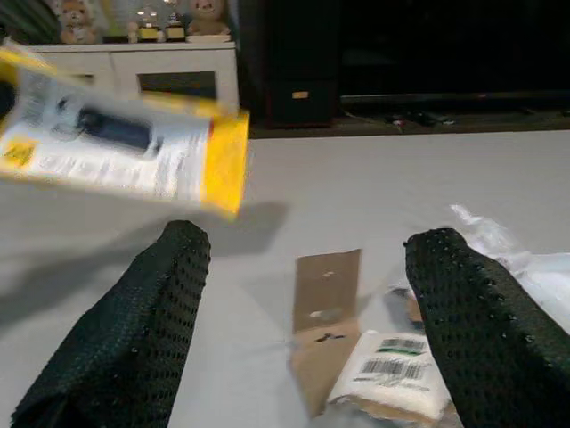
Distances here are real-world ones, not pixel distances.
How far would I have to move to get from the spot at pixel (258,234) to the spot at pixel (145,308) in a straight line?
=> around 33.1 cm
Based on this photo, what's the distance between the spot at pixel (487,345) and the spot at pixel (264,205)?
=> around 40.0 cm
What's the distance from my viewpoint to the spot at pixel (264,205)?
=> around 46.1 cm
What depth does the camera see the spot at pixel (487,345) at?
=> around 6.7 cm
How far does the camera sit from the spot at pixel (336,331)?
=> around 25.7 cm
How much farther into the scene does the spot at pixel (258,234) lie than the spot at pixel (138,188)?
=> around 10.4 cm
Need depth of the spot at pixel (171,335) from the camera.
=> around 7.2 cm
